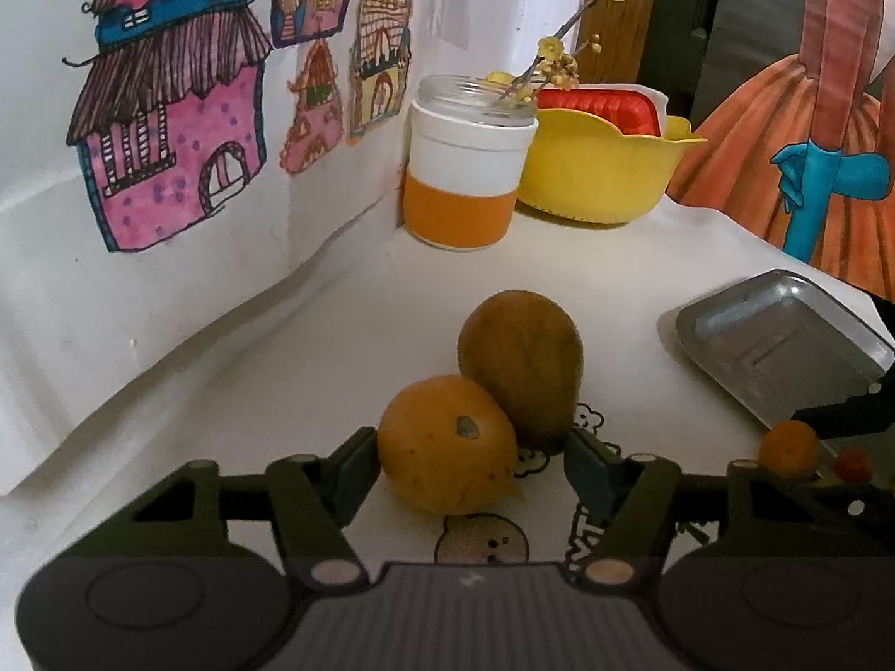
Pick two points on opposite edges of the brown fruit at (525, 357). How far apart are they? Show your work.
Real span: about 5.7 cm
Edges: (482, 303), (573, 416)
Span in the image = sqrt((573 - 482)^2 + (416 - 303)^2) = 145 px
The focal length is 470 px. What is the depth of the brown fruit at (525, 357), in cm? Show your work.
Distance from the camera = focal length * real span / span in the image = 470 * 5.7 / 145 = 18.5 cm
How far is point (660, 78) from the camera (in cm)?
61.8
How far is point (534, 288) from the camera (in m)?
0.295
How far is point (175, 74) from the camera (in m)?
0.107
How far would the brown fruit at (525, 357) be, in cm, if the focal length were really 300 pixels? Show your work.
Distance from the camera = focal length * real span / span in the image = 300 * 5.7 / 145 = 11.8 cm
